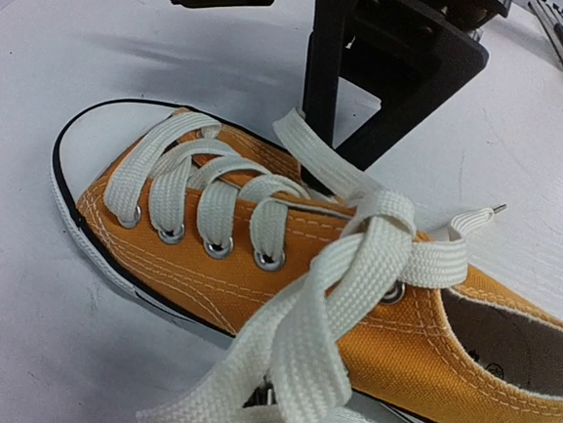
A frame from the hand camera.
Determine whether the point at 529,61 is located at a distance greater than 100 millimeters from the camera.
yes
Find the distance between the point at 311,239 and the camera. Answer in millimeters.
roughly 92 millimeters
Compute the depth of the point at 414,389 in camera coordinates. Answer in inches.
roughly 3.2 inches
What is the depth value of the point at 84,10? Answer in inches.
roughly 9.9 inches
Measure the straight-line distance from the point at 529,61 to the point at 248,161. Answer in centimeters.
roughly 37.4 centimeters
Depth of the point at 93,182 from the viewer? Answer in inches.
roughly 4.3 inches
